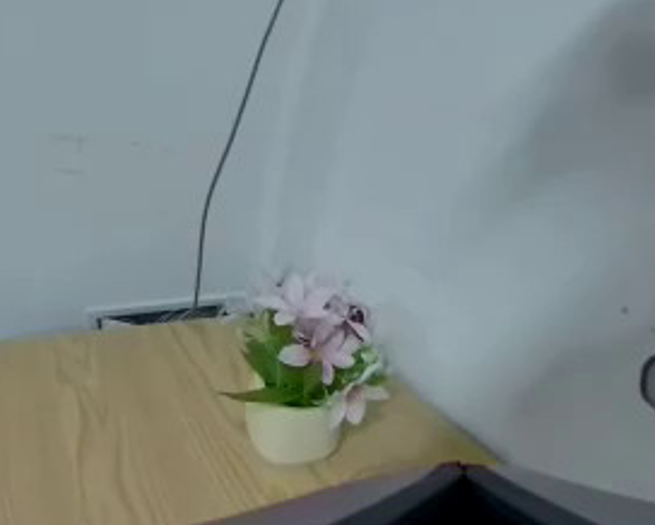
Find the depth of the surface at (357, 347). about 387 millimeters
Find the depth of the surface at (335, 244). about 774 millimeters
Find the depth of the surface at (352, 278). about 728 millimeters
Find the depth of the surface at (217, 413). about 466 millimeters
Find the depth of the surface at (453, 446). about 453 millimeters
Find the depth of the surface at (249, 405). about 418 millimeters
